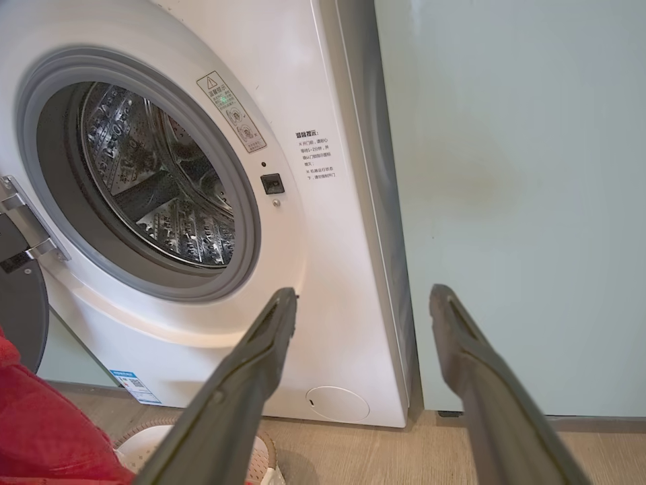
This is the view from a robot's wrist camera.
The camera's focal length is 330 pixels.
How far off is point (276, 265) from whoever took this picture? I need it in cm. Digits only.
44.9
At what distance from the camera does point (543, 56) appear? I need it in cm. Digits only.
23.9
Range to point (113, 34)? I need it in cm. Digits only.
33.2
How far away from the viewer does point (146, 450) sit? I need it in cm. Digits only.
56.8
